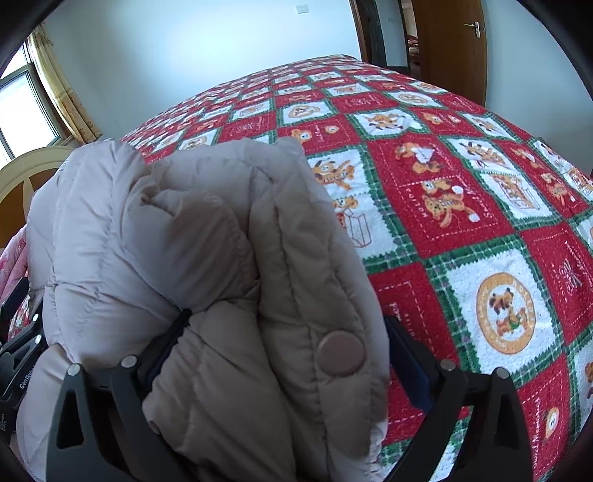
From this vantage point, how far off is the bundled coat at column 208, row 259?
Answer:
0.087 meters.
Distance of the round snap at column 341, row 352 relative to the bundled coat at column 208, row 259?
Answer:
0.061 meters.
What's the distance to the round snap at column 341, row 352 from the camera position?
Answer:
0.071 meters.
Give me the range from the camera to point column 411, row 310.
Answer:
0.108 meters.
Checking: how far is point column 407, row 183 from my camera right now?
Answer:
0.161 meters.
